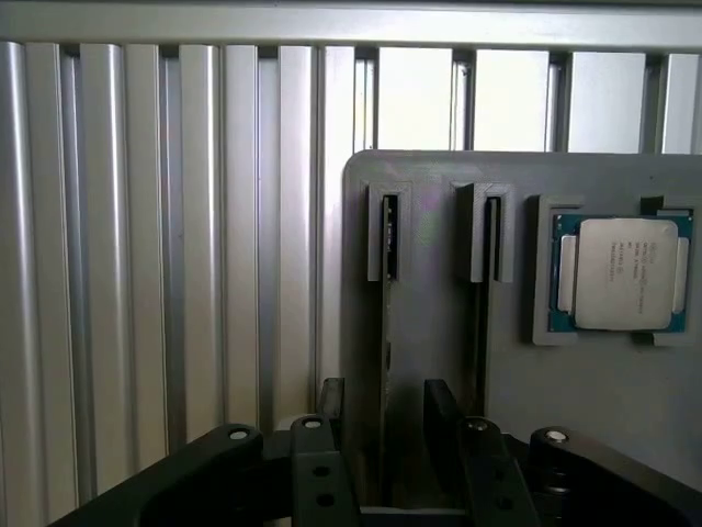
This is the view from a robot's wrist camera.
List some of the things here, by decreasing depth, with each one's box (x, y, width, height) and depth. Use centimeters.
1. gray plastic tray: [342, 150, 360, 356]; 17.9 cm
2. computer processor chip: [574, 217, 104, 113]; 16.1 cm

